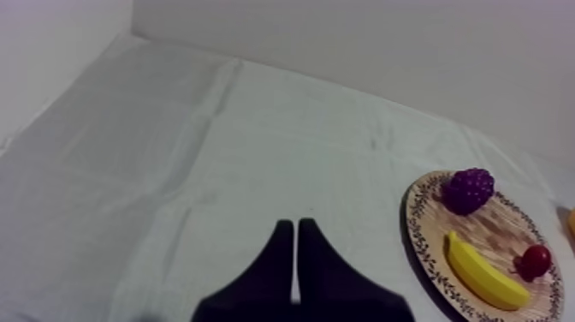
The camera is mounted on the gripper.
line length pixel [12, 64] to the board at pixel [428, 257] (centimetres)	58.4
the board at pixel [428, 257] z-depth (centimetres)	36.7
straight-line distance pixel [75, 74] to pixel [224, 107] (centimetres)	27.7
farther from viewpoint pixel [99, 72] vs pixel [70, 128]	pixel [99, 72]
